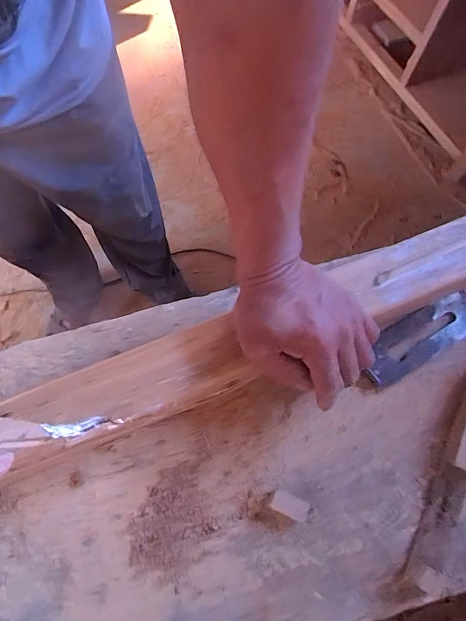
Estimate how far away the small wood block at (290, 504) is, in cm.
32.2
